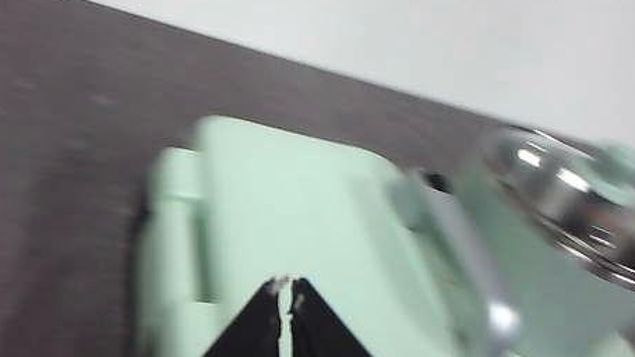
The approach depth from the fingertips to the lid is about 279 mm.
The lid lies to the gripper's right.
